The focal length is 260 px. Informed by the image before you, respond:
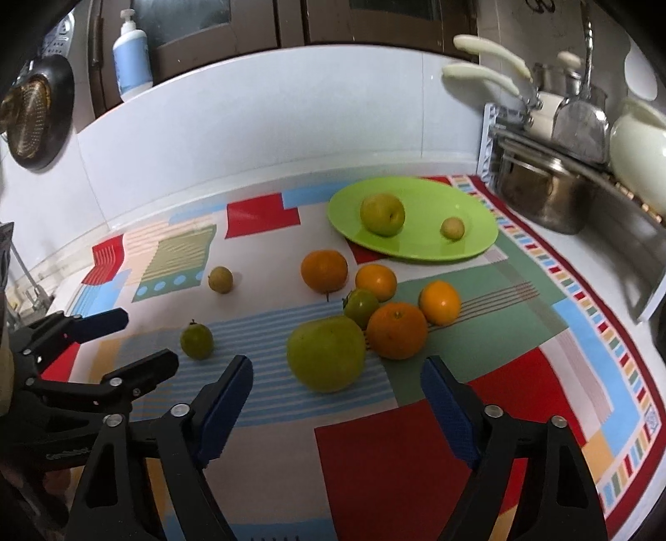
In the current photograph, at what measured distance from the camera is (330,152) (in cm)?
36.6

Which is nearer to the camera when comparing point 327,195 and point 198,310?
point 198,310

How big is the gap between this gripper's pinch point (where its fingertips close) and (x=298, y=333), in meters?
0.033

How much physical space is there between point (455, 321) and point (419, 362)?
52 mm

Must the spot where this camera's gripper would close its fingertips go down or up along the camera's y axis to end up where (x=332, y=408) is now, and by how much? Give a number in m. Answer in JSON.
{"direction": "down", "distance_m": 0.043}

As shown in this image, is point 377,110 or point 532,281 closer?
point 532,281

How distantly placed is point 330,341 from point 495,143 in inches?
18.23

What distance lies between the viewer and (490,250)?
0.866 feet

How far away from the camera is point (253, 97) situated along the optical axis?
0.279 meters

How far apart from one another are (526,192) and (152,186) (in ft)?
1.971

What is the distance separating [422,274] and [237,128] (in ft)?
1.066

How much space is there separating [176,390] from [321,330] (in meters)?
0.133

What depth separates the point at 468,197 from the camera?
331 mm

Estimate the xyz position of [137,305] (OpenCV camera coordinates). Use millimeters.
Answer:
(-238, 23, 238)

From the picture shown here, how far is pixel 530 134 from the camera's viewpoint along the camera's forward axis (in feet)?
0.889

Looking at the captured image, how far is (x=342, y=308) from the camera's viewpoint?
0.714 feet

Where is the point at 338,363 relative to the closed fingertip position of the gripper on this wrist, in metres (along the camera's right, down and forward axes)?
(0.000, 0.006, 0.010)

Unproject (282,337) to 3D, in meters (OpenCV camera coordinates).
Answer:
(-0.043, 0.041, 0.199)

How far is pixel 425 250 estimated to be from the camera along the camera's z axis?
0.249 metres

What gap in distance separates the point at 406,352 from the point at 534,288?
0.583ft

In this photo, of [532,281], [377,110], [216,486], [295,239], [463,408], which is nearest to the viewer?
[463,408]

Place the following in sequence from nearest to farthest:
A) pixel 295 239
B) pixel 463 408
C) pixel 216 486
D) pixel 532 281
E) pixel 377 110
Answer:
pixel 463 408, pixel 216 486, pixel 532 281, pixel 295 239, pixel 377 110

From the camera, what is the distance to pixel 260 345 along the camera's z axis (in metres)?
0.194

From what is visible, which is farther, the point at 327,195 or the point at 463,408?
the point at 327,195

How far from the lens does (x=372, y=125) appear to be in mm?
348

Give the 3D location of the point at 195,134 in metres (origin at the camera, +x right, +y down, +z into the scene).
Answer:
(-0.210, -0.226, 0.290)

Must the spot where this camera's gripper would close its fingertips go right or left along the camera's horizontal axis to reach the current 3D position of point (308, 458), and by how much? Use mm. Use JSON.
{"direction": "left", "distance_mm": 18}
